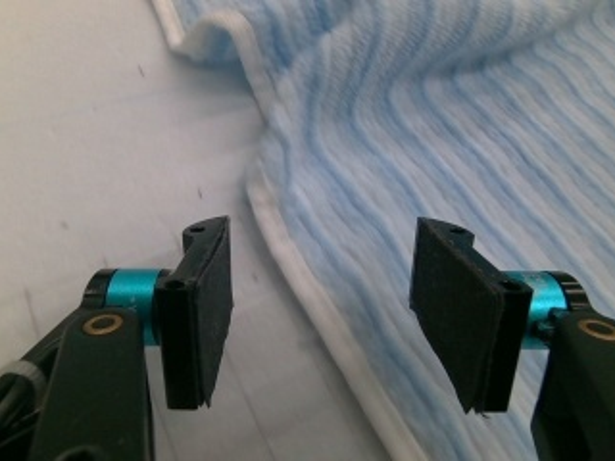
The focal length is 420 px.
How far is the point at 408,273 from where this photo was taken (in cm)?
13.1

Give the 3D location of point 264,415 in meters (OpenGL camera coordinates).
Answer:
(-0.011, -0.045, -0.101)

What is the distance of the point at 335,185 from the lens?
142mm

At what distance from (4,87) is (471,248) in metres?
0.15

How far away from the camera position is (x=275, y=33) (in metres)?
0.15

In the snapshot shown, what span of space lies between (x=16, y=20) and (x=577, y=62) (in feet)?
0.83

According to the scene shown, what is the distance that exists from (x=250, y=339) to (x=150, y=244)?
0.128 ft

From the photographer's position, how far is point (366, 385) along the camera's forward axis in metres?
0.11

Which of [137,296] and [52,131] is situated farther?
[52,131]

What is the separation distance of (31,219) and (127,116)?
0.05 meters

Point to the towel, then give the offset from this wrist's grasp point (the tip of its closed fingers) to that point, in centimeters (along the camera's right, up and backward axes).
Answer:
[498, 145], offset (7.3, 4.2, -5.7)

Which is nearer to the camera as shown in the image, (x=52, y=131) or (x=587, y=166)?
(x=52, y=131)

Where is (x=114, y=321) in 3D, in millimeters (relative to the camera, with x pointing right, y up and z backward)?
(-31, -15, -66)

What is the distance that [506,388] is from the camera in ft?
0.24

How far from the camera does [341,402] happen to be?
0.11m

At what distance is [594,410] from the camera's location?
5.7 centimetres

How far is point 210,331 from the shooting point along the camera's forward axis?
77 millimetres

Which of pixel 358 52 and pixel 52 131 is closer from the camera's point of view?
pixel 52 131
